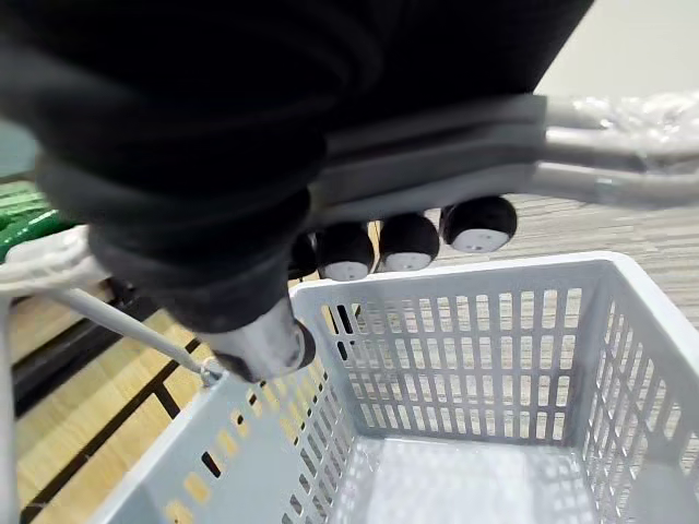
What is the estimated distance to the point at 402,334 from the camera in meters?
0.304

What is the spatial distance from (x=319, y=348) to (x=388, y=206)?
10.22 inches

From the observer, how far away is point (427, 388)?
325mm

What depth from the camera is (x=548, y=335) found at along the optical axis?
27.4 cm

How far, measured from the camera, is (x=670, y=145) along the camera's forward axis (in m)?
0.064

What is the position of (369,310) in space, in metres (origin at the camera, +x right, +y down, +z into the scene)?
(0.026, 0.033, 0.302)

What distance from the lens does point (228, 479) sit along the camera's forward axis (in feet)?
0.706

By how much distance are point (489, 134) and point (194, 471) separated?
0.719 feet

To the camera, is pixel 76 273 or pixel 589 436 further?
pixel 589 436

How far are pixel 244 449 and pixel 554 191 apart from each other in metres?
0.237

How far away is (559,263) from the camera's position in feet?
0.814

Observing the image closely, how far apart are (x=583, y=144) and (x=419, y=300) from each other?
23.4cm

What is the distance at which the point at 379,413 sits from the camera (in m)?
0.357

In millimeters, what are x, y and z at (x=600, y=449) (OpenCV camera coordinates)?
(206, 139, 260)

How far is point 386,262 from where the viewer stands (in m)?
0.102

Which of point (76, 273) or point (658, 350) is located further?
point (658, 350)

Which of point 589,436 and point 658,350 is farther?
point 589,436
